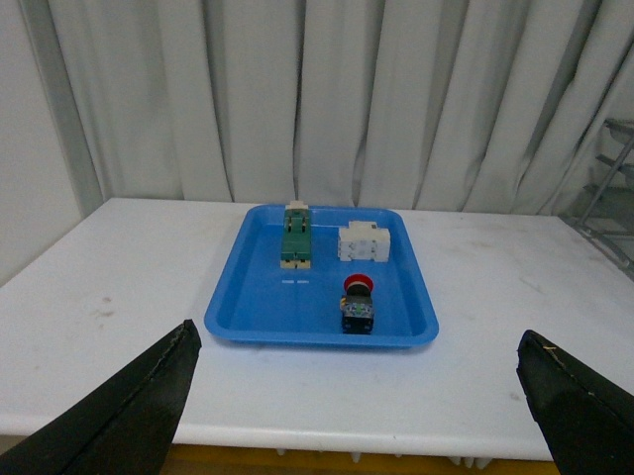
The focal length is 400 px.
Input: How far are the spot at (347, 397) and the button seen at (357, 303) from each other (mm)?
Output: ~115 millimeters
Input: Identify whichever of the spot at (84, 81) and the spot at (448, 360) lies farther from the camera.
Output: the spot at (84, 81)
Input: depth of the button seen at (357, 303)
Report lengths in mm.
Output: ~475 millimeters
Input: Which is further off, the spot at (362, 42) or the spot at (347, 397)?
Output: the spot at (362, 42)
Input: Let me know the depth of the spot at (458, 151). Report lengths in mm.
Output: ~677 millimeters
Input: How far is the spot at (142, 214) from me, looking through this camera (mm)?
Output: ~720 millimeters
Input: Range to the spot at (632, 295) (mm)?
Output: ~556 millimeters
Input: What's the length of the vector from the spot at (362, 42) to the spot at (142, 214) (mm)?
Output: ~477 millimeters
